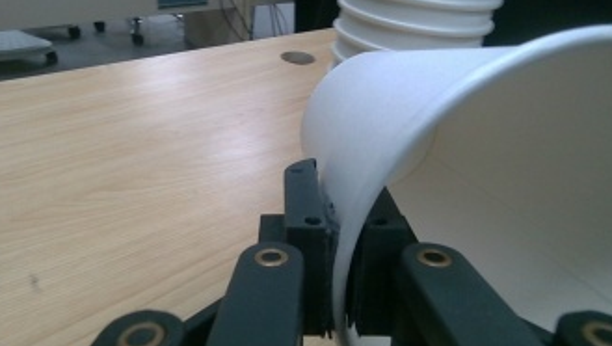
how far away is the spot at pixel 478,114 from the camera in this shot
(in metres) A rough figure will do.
0.18 m
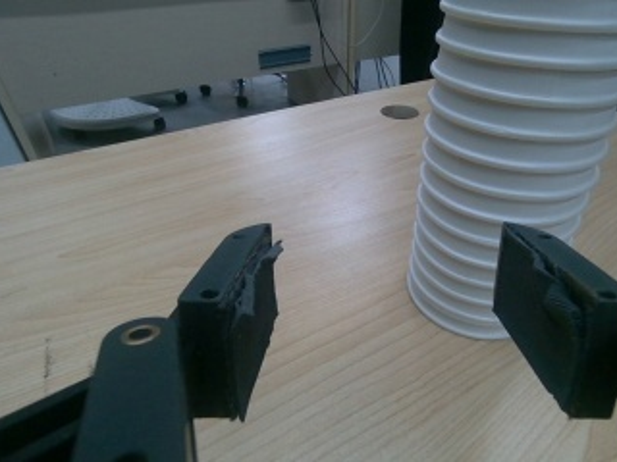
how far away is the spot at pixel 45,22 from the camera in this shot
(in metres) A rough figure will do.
1.24 m
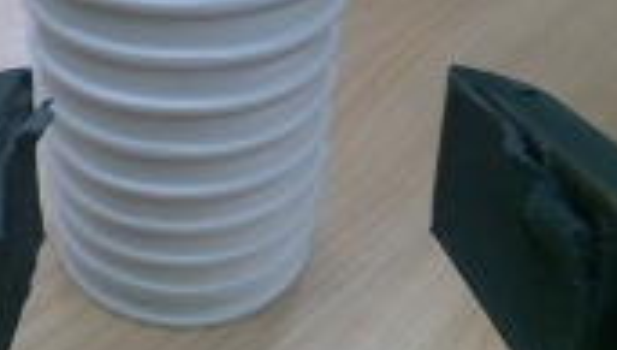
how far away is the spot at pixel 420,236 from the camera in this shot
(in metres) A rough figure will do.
0.29 m
